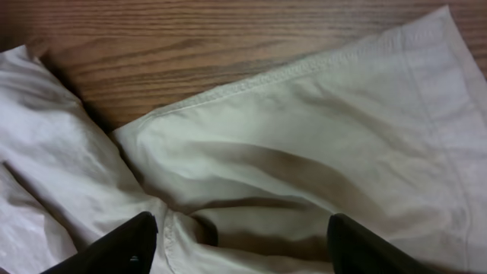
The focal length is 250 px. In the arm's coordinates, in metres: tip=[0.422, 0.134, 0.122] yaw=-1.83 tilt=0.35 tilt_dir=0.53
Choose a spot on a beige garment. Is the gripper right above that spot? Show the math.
Beige garment: pixel (347, 133)
Spot straight below the gripper: (278, 149)
Offset right in the picture ≈ 0.055 m
Offset up in the picture ≈ 0.017 m
Picture right, in the arm's axes = (cos(yaw), sin(yaw)) = (cos(-1.83), sin(-1.83)) = (-0.256, -0.967)
Picture up, in the arm's axes = (-sin(yaw), cos(yaw)) = (0.967, -0.256)
Move = offset right · picture right + offset up · picture up = 0.055 · (-0.256, -0.967) + 0.017 · (0.967, -0.256) = (0.002, -0.058) m
Target = tip + move = (0.422, 0.134) + (0.002, -0.058) = (0.424, 0.076) m
Distance to move = √(0.002² + (-0.058)²) = 0.058 m
Lined up (within 0.02 m)? 0.058 ≥ 0.02, so no
